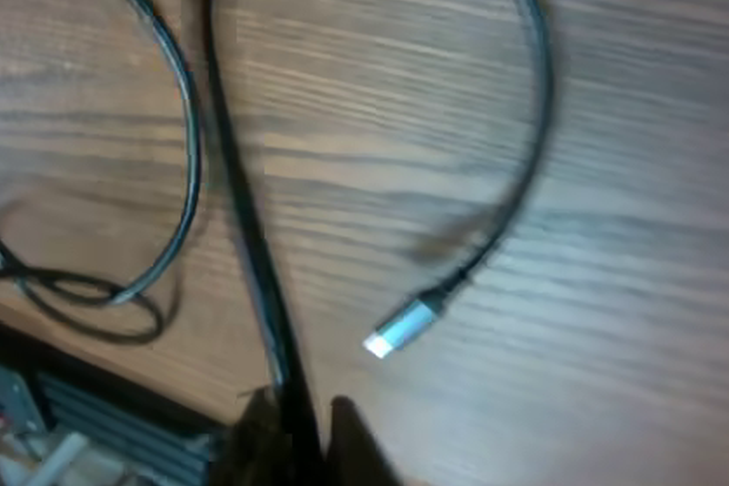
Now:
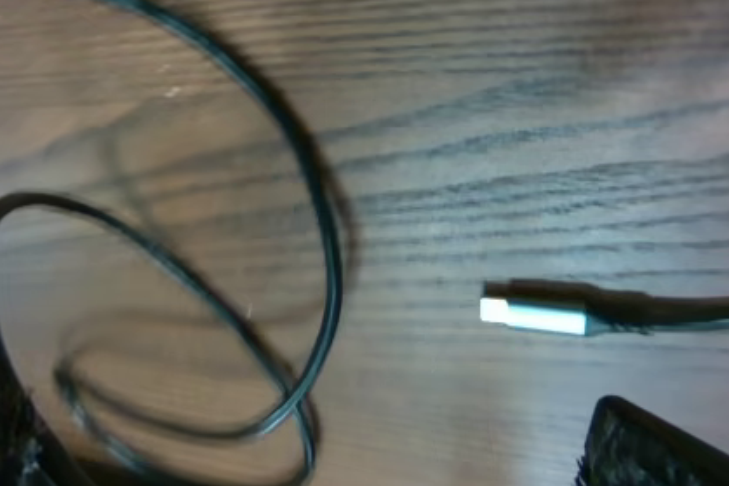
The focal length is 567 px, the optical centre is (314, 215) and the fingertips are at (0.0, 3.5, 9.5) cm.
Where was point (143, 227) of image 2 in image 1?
[39, 152]
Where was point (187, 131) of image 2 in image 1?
[75, 95]
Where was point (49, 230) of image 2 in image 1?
out of view
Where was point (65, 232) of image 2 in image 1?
out of view
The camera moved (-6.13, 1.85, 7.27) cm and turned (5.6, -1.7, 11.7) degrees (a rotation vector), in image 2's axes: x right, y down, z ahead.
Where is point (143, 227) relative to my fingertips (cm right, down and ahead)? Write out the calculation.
In image 1: (39, 152)
Lens distortion: small
With the camera's turn undone = (39, 152) rotated by (-5.6, 1.7, -11.7) degrees = (58, 262)
Parallax in x = 58 - 143 = -85 px
Pixels from centre = 58 - 314 = -256 px
Depth = (focal length × move right - pixels from centre × move ahead) / parallax = (567 × (-6.13) - (-256) × 7.27) / (-85) = (-3475.71 - (-1861.12)) / (-85) = -1614.59 / (-85) = 19.0 cm
Right of the camera = (x - centre x) × depth / focal length = (143 - 314) × 19.0 / 567 = -5.7 cm
Down from the camera = (y - centre y) × depth / focal length = (227 - 215) × 19.0 / 567 = 0.4 cm
From the fingertips = (right, down, depth) - fingertips = (-5.7, 0.4, 19.0) - (0.0, 3.5, 9.5) = (-5.7, -3.1, 9.5) cm
Between the fingers? no
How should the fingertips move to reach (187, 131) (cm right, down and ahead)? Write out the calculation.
In image 1: (75, 95)
Lens distortion: small
With the camera's turn undone = (75, 95) rotated by (-5.6, 1.7, -11.7) degrees = (84, 200)
Parallax in x = 84 - 187 = -103 px
Pixels from centre = 84 - 314 = -230 px
Depth = (focal length × move right - pixels from centre × move ahead) / parallax = (567 × (-6.13) - (-230) × 7.27) / (-103) = (-3475.71 - (-1672.1)) / (-103) = -1803.61 / (-103) = 17.5 cm
Right of the camera = (x - centre x) × depth / focal length = (187 - 314) × 17.5 / 567 = -3.9 cm
Down from the camera = (y - centre y) × depth / focal length = (131 - 215) × 17.5 / 567 = -2.6 cm
From the fingertips = (right, down, depth) - fingertips = (-3.9, -2.6, 17.5) - (0.0, 3.5, 9.5) = (-3.9, -6.1, 8.0) cm
Between the fingers? no
